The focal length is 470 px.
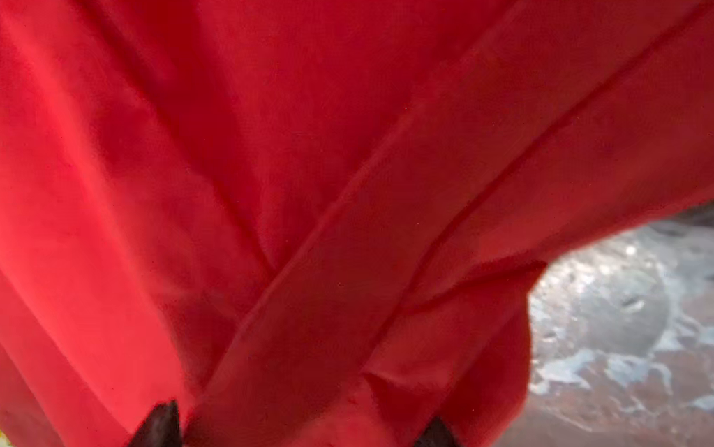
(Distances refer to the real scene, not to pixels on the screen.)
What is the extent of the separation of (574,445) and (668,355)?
0.134ft

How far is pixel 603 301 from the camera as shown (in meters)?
0.126

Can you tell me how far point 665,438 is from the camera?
13.5cm

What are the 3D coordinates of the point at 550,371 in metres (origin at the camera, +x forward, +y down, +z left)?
(0.143, 0.036, -0.050)

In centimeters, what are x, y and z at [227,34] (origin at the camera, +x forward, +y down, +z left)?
(8.8, -3.5, 2.6)

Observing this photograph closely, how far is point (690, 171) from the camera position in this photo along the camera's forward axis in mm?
95

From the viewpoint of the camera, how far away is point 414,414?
96 millimetres

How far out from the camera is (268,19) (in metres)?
0.085

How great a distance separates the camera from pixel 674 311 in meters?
0.119

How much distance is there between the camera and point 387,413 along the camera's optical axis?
0.323 feet

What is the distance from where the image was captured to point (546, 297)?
0.133 m

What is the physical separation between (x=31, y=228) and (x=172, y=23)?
0.202ft

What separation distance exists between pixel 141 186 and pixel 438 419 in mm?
72

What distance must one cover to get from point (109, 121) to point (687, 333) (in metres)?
0.132

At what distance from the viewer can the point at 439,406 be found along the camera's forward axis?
9.9 centimetres

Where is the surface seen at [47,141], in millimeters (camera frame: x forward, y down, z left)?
(96, -17, 70)
